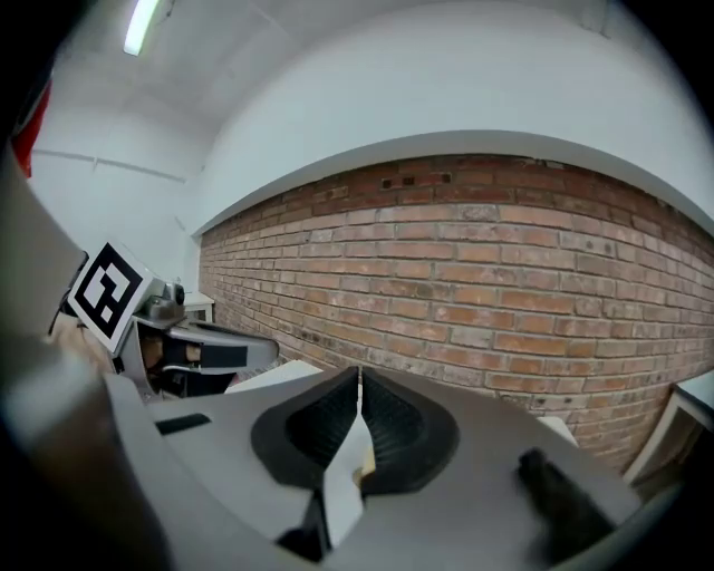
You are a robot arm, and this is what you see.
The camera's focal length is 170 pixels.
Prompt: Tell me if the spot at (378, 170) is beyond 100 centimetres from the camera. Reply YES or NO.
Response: NO

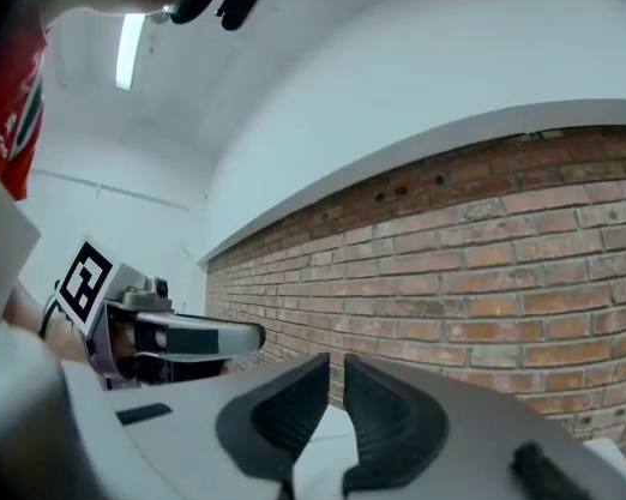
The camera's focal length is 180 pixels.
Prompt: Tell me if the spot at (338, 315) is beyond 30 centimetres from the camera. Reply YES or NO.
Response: YES

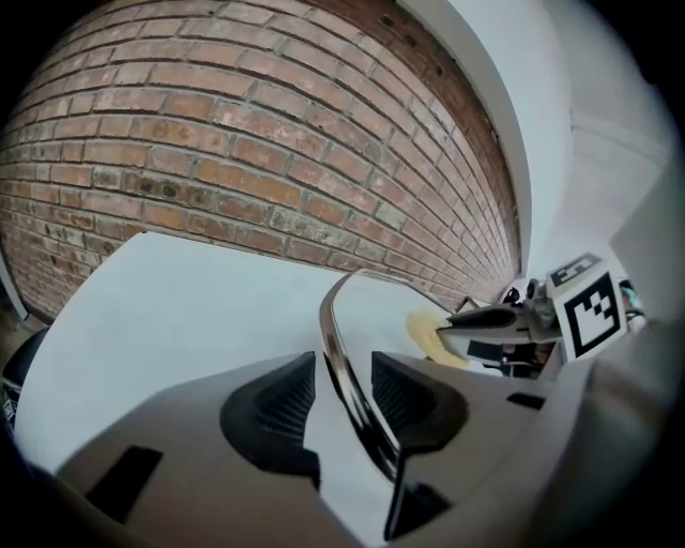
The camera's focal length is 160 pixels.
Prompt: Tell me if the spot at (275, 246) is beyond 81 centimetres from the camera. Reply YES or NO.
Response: NO

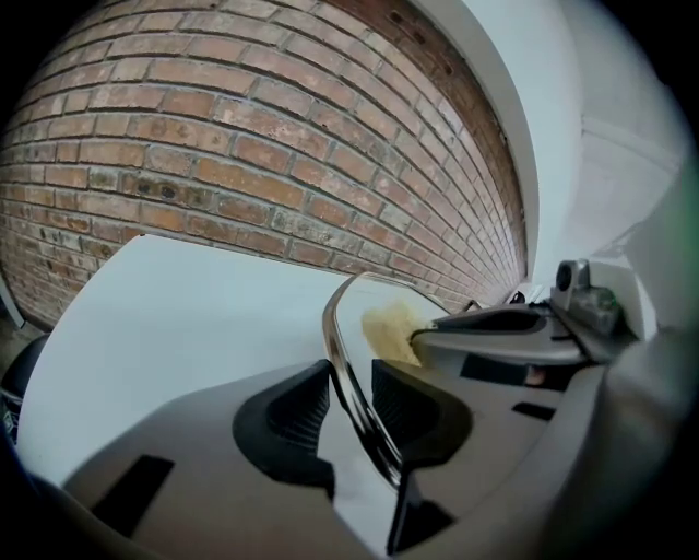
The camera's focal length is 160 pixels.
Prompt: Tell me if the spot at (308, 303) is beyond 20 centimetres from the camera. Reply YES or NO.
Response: YES

